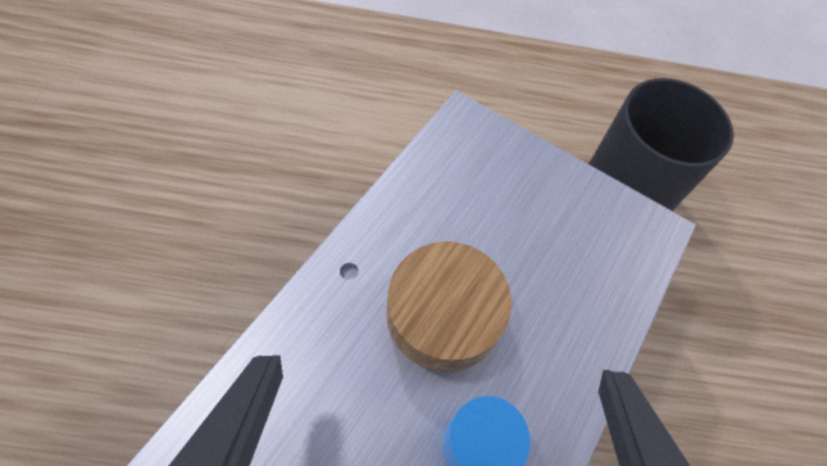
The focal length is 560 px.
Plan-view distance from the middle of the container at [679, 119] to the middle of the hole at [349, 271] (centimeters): 16
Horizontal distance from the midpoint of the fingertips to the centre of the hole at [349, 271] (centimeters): 5
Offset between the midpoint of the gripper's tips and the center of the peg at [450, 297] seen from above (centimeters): 3
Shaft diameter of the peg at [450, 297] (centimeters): 4
